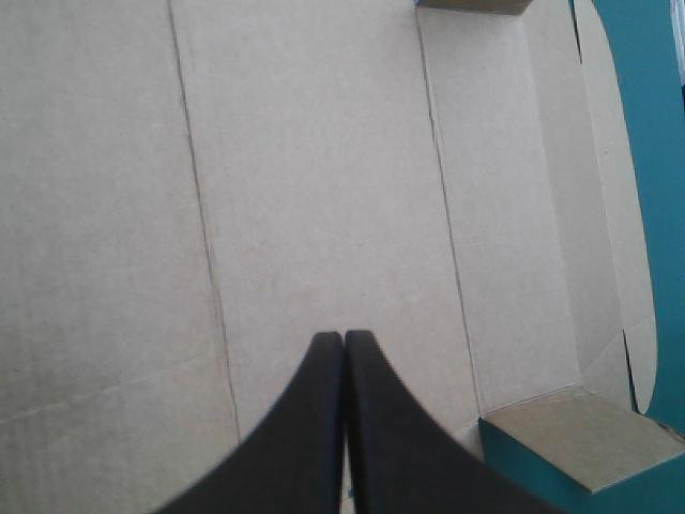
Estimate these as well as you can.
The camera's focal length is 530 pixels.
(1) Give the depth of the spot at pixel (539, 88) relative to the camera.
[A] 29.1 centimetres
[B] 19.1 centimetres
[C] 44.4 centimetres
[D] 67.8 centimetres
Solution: C
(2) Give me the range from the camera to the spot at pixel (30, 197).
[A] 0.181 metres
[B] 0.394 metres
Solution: A
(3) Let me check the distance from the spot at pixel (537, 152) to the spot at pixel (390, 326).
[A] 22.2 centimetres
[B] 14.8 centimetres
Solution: A
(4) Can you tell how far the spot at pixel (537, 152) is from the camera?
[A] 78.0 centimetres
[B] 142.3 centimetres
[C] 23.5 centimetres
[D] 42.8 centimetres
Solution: D
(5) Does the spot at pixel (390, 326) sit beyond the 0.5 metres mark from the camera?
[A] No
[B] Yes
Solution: A
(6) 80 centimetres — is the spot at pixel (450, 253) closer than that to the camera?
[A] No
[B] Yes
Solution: B
